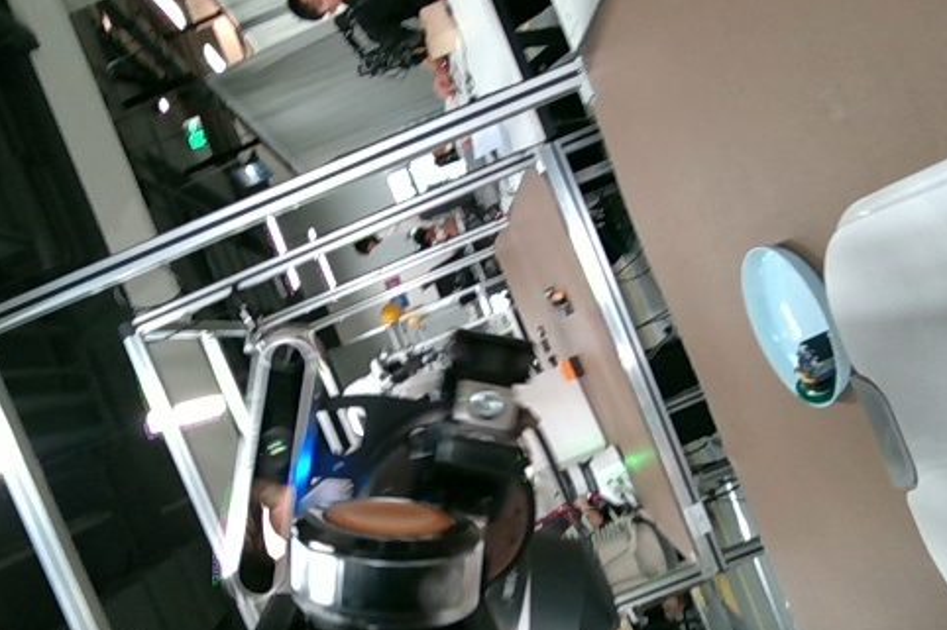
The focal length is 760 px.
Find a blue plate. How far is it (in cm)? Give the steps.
Location: (782, 291)
Edges: (768, 248), (821, 406)
Apparent span = sqrt((821 - 768)**2 + (406 - 248)**2) = 167 px
Actual span ~ 17.6 cm
Depth = focal length * actual span / apparent span = 760 * 17.6 / 167 = 80.1 cm
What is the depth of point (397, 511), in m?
0.159
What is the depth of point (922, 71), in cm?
49.9
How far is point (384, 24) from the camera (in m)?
2.724
